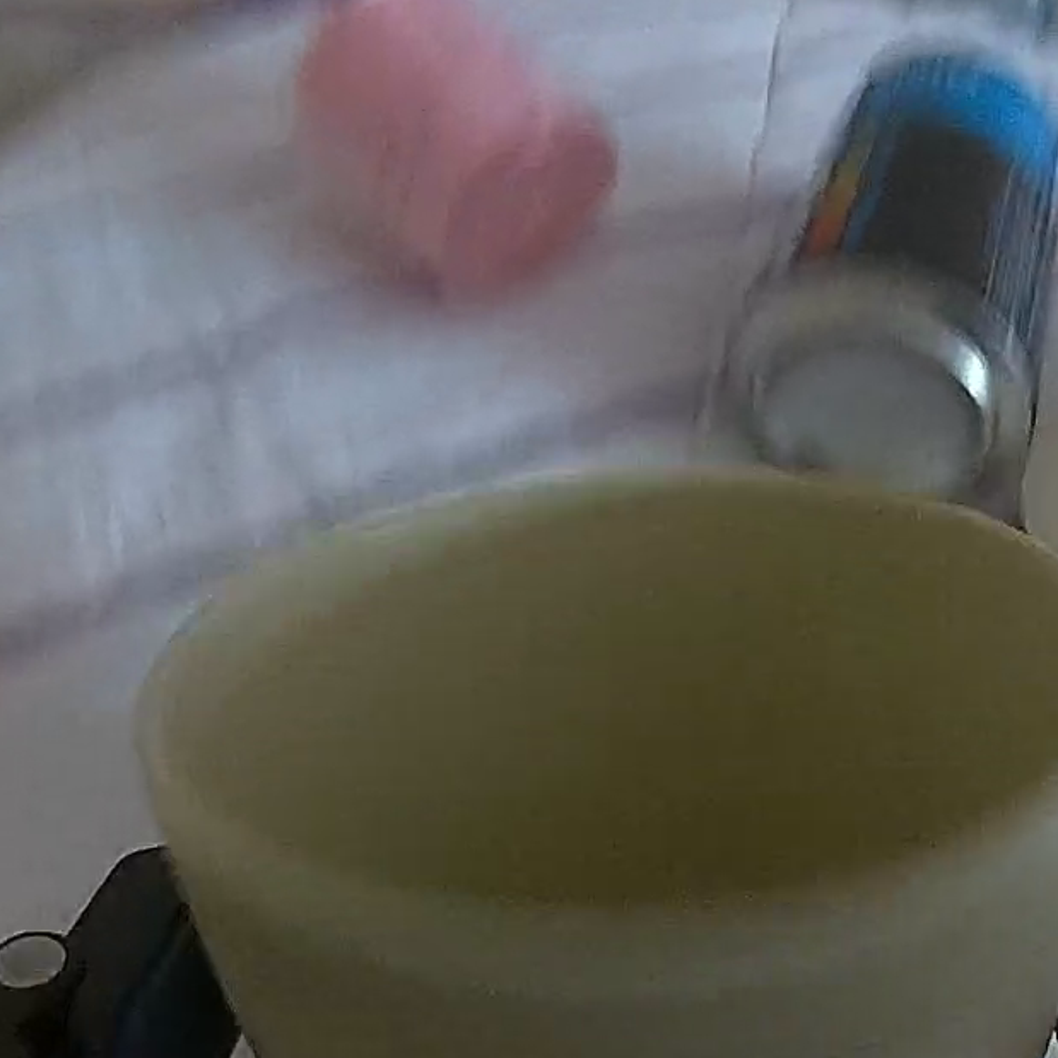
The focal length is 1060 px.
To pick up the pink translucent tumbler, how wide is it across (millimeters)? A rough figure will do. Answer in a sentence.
I'd estimate 56 mm.
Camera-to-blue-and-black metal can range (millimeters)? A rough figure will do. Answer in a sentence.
It's roughly 196 mm from the lens.
